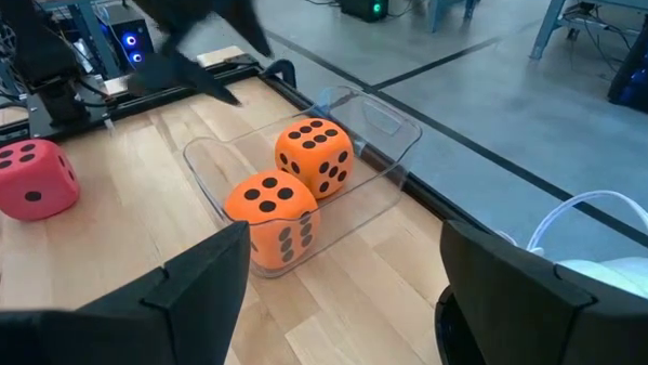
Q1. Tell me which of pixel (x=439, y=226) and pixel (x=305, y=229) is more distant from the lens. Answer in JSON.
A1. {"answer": "pixel (x=439, y=226)"}

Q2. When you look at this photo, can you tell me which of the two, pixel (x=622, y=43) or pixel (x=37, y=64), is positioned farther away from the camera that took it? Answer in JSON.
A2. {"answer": "pixel (x=622, y=43)"}

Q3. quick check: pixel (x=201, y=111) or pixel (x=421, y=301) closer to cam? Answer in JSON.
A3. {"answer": "pixel (x=421, y=301)"}

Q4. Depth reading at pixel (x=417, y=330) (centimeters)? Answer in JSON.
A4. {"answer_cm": 35.4}

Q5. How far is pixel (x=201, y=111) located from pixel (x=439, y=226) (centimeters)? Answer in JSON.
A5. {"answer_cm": 47.8}

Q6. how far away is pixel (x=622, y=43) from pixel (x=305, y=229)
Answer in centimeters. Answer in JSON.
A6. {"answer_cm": 352.6}

